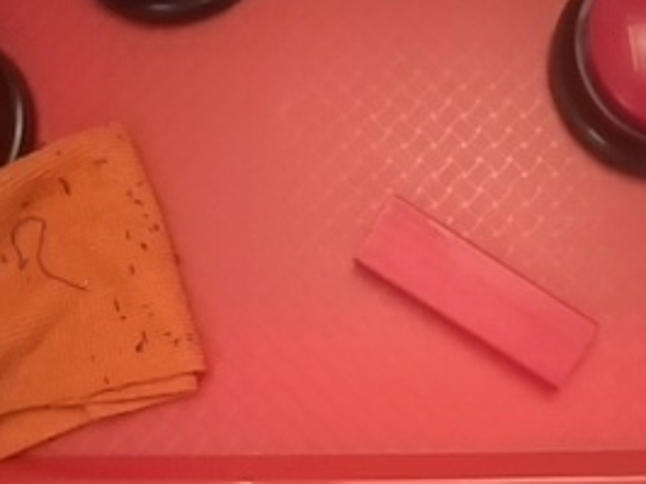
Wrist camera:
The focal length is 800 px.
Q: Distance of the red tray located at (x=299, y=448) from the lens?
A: 0.296 meters
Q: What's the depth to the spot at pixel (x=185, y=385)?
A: 0.295 meters
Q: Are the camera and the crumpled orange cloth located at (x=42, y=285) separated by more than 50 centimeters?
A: no
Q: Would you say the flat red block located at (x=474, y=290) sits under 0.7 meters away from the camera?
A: yes
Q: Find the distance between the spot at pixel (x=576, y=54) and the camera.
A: 0.286 meters
